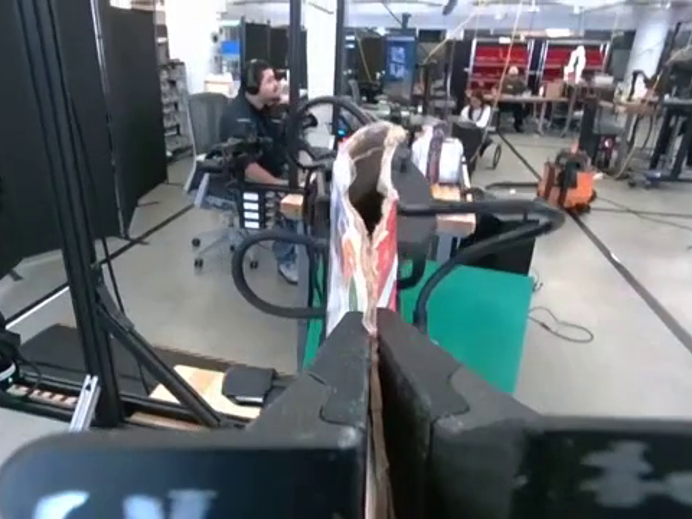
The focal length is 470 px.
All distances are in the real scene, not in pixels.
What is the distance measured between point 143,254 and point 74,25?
1610mm

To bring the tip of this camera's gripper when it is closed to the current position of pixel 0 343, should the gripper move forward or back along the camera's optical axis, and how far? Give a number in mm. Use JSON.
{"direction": "forward", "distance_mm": 644}

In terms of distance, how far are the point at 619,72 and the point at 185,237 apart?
4.876 m

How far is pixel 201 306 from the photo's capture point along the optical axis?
2.769 meters

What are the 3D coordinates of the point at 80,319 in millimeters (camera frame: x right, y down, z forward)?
(-379, 85, 637)

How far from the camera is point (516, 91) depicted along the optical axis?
17.981 ft

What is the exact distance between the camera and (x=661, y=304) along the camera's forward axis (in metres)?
3.100

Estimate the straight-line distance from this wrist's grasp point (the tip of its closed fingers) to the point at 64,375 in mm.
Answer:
915

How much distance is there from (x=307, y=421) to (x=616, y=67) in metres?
6.296

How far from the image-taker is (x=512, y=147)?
243.30 inches

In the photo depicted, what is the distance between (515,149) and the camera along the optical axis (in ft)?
20.162

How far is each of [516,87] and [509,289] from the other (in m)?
4.401

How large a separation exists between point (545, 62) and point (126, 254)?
484.1cm

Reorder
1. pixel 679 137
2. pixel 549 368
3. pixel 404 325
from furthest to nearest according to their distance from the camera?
1. pixel 679 137
2. pixel 549 368
3. pixel 404 325

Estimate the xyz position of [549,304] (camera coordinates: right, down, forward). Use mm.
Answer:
(1284, 287, 3055)

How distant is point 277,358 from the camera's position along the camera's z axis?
2329 millimetres

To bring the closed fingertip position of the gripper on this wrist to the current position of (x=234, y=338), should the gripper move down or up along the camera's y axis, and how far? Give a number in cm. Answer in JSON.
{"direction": "down", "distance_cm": 40.4}

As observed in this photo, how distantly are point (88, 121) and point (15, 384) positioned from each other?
9.643ft

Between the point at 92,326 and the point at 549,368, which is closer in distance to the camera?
the point at 92,326

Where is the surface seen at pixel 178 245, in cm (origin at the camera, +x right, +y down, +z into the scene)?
(-132.5, -10.8, 359.5)

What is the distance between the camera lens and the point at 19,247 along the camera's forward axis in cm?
312.0

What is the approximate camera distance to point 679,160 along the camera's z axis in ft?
17.432

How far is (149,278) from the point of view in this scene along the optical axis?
3.052 metres

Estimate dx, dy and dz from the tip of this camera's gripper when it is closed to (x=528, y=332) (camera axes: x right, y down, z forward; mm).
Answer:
(1037, 399, 2652)

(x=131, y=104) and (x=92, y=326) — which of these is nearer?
(x=92, y=326)

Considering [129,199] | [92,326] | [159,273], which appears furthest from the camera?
[129,199]
